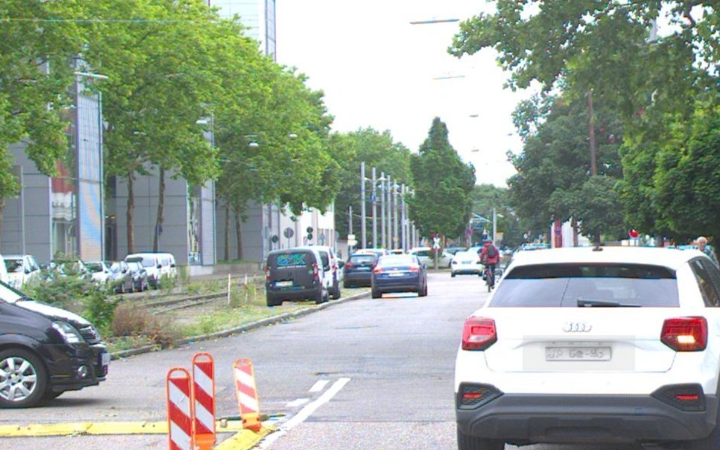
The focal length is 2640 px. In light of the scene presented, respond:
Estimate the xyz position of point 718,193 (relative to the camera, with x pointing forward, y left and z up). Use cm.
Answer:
(6371, -869, 75)

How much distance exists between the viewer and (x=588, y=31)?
41888mm

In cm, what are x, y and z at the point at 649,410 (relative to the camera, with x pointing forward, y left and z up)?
(1645, -181, -115)

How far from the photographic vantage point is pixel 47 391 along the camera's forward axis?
2570 centimetres

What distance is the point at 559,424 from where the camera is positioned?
16.6 meters

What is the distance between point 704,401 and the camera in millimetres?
16368

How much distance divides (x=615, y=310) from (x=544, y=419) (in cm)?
82

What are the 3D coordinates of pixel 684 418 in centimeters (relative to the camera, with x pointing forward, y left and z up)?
(1651, -204, -121)

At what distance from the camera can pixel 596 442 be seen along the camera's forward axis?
54.7 feet

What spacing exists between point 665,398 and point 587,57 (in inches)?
1067

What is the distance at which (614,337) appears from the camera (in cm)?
1655

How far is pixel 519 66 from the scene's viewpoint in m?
46.0

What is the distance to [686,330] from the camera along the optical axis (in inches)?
654

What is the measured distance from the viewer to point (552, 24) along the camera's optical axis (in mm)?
45349
